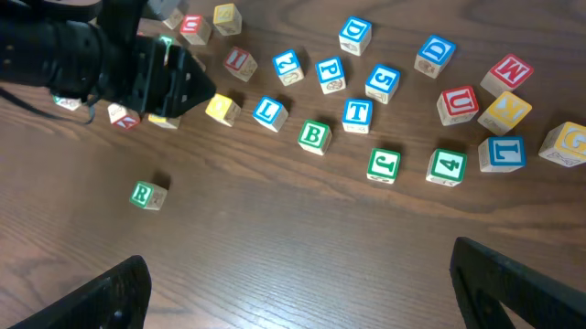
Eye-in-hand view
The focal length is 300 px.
Question: The pale block located at 354,36: lateral and vertical shift needed to align the TCP?
Answer: 0.077 m to the right / 0.063 m up

Question: Horizontal alignment with the green cube located at 446,168 requires moving which way, left or right?
Answer: right

Question: What's the distance between the gripper's fingertips and the green-edged block located at 314,138?
Answer: approximately 0.259 m

Question: How far is the green cube located at 446,168 in front of your fingers, counting only the direction they point?
Answer: approximately 0.201 m

